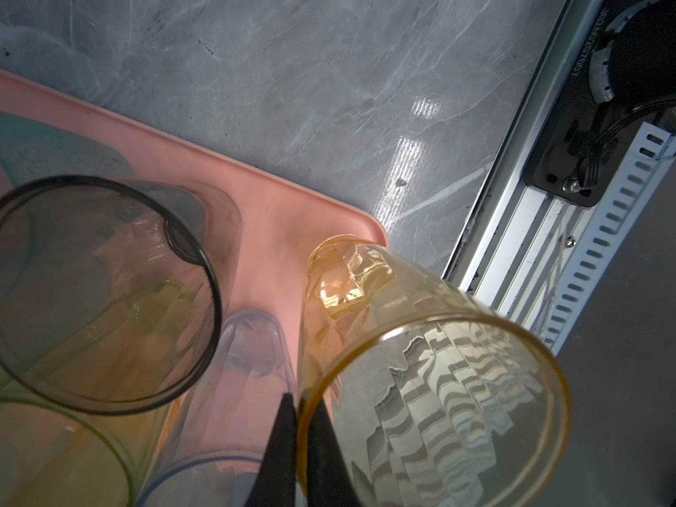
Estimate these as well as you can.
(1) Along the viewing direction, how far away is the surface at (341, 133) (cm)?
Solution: The depth is 22.5 cm.
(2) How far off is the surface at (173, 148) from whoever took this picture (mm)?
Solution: Estimated at 200 mm.
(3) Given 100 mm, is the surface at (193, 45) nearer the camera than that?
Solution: nope
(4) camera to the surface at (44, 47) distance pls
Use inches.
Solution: I'd say 6.7 in.
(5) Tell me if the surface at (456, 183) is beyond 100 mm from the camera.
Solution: yep
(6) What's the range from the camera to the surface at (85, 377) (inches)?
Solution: It's 4.0 in away.
